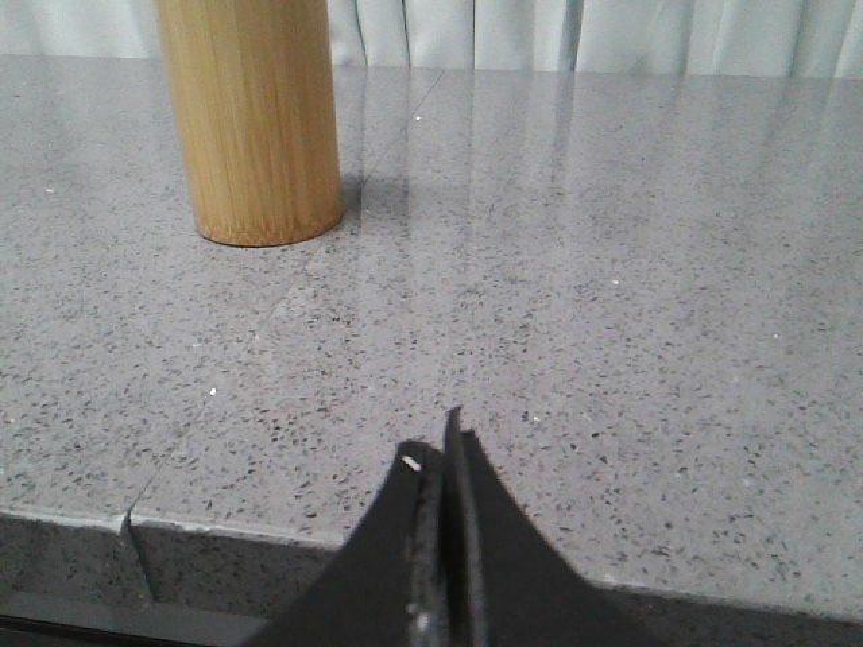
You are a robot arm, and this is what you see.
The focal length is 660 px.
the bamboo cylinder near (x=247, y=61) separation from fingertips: 24.2 cm.
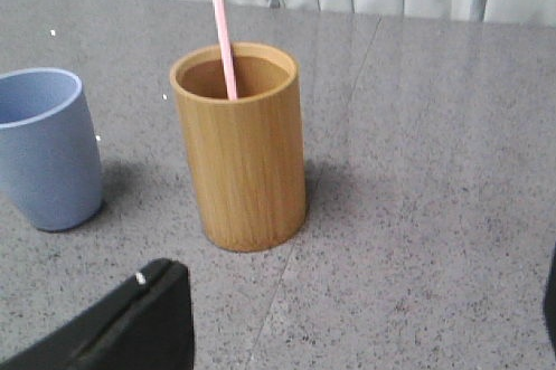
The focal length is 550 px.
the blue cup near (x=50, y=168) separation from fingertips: 33.8 cm.
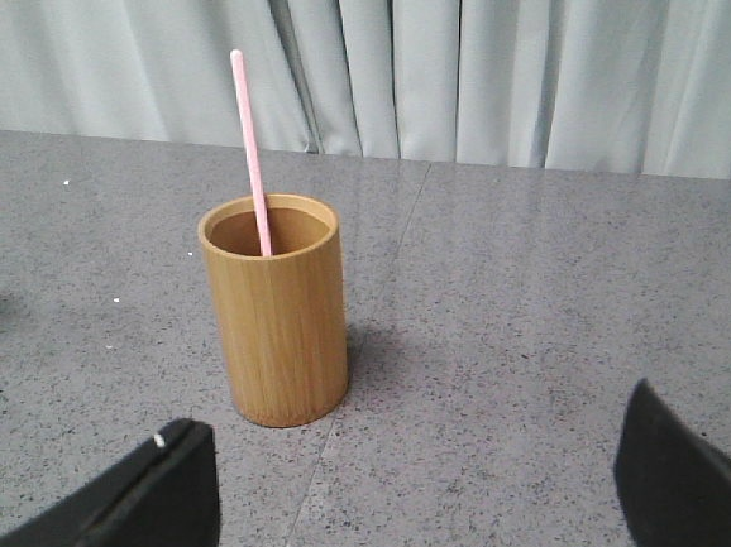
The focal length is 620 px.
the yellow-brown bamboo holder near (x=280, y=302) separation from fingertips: 24.5 cm.
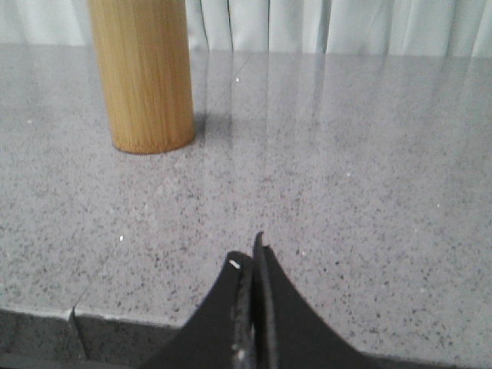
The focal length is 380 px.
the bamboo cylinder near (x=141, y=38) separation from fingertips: 24.2 cm.
